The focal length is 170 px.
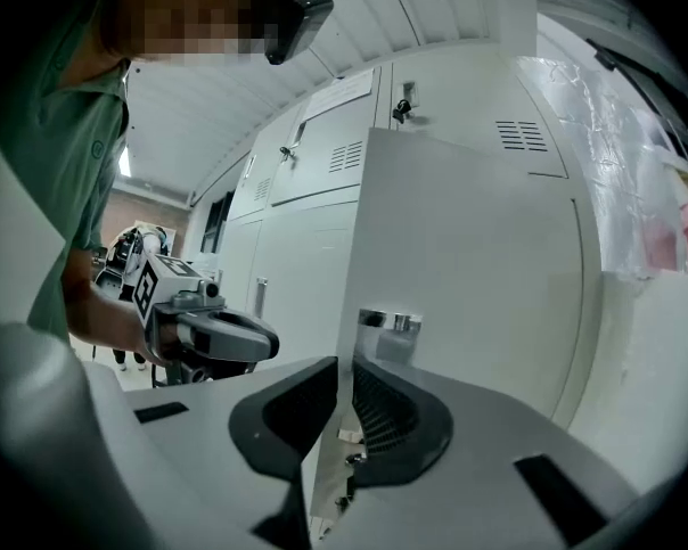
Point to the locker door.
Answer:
(472,265)

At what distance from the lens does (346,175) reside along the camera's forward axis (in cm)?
26.8

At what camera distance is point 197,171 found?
2.217m

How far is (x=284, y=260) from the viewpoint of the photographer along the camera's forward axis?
330 mm

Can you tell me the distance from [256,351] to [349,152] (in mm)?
331

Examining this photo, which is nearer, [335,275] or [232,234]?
[335,275]

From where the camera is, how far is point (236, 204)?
0.510 meters

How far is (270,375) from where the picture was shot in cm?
7.8

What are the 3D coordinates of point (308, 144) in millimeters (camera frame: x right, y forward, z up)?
(-85, 339, 305)

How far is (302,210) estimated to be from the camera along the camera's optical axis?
1.051 feet

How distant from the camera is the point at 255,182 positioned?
45.0 cm

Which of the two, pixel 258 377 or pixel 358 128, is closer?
pixel 258 377

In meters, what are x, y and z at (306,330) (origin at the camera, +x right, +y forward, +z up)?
(-0.062, 0.277, -0.093)

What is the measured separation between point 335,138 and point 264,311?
1.284 feet

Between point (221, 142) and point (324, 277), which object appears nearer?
point (324, 277)

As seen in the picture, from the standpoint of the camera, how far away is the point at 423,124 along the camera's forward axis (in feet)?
0.652

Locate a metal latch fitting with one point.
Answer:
(387, 322)

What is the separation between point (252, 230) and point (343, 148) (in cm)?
29.8

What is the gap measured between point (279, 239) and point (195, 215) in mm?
3986
